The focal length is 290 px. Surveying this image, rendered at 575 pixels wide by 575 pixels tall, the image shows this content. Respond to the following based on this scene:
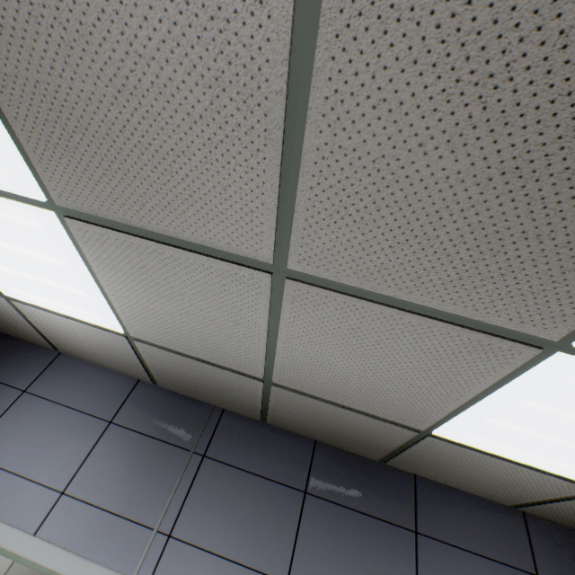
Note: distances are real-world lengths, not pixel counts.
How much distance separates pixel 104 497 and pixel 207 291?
1.83m

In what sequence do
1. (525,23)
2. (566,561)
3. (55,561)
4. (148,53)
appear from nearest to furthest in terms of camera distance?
(525,23) < (148,53) < (55,561) < (566,561)

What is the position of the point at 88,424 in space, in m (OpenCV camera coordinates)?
(-1.59, 1.09, 2.29)

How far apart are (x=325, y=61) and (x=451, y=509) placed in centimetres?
287

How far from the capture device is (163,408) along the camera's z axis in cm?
243

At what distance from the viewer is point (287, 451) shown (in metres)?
2.30

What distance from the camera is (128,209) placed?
1.10 meters

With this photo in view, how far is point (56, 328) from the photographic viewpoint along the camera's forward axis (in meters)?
2.24

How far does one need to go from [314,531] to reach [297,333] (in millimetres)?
1601

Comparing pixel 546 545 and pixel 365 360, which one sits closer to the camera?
pixel 365 360

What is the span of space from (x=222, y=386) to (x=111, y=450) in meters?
1.00

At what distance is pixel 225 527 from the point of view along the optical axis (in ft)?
6.42

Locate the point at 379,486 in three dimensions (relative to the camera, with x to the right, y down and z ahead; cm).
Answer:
(71, 152, 220)

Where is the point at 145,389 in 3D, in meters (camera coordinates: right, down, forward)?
(-1.25, 0.89, 2.52)

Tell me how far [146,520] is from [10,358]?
1918 mm

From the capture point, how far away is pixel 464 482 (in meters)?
2.12

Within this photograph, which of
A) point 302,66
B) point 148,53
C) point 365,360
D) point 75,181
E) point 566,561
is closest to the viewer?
point 302,66

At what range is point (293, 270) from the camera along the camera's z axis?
3.60 feet

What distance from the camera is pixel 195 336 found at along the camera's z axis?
168 centimetres

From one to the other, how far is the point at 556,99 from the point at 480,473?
2.25 metres

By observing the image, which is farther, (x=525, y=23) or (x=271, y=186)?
(x=271, y=186)

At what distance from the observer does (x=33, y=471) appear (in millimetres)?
2061

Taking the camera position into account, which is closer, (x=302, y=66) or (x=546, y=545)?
(x=302, y=66)
